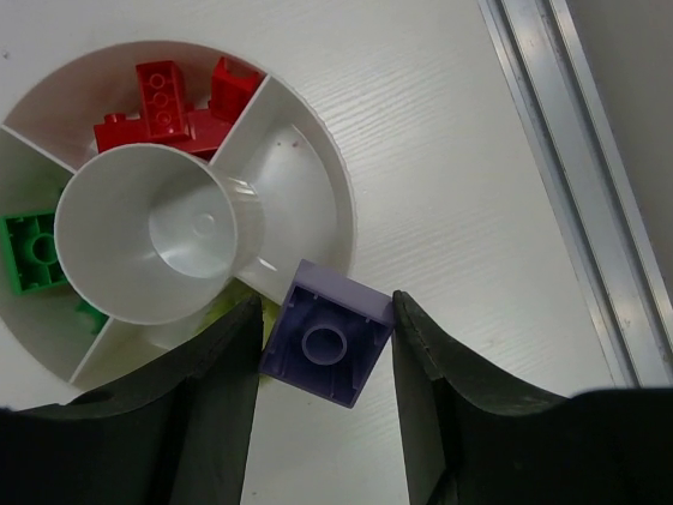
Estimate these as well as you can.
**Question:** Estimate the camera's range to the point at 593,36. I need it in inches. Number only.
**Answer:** 11.7

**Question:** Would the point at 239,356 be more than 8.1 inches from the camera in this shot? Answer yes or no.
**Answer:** no

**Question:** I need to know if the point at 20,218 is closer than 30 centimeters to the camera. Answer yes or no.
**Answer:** yes

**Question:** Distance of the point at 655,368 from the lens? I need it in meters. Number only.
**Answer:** 0.315

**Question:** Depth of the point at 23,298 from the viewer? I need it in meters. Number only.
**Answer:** 0.195

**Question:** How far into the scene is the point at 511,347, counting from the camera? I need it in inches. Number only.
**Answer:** 11.8

